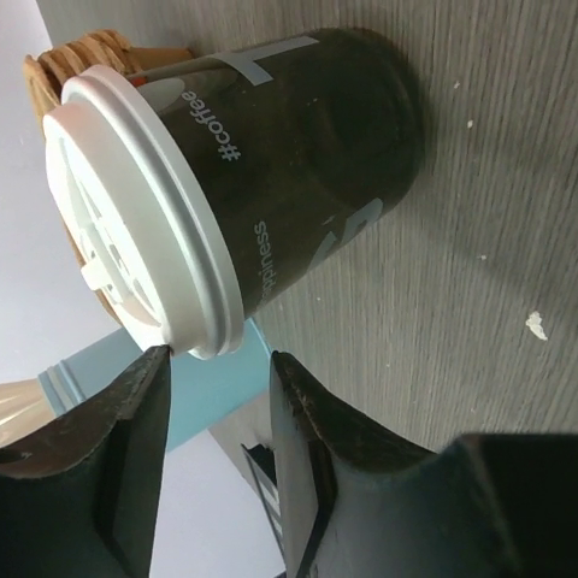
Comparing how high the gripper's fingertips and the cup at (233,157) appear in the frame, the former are lower.
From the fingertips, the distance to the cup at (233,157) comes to 56 mm.
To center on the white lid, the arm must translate left.
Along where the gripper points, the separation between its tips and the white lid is 7 mm.
